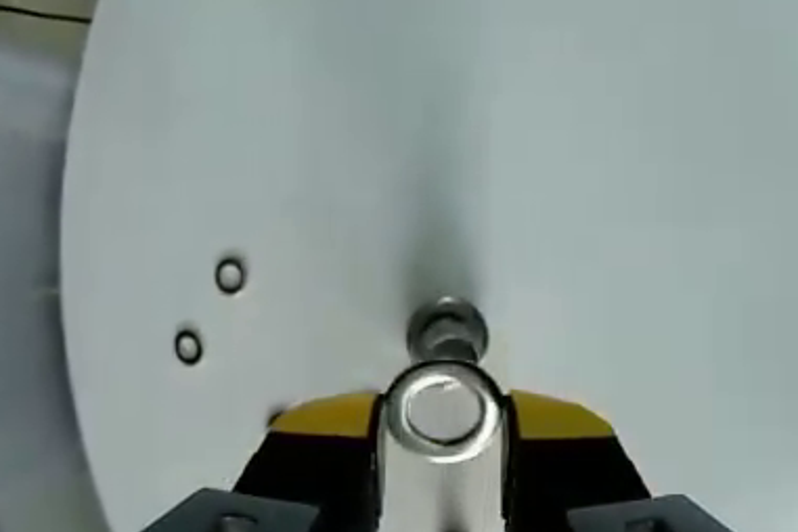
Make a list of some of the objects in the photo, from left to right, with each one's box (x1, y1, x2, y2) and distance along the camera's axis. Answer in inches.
- small black ring: [174, 327, 203, 367]; 7.8 in
- metal cylinder: [406, 297, 488, 364]; 6.0 in

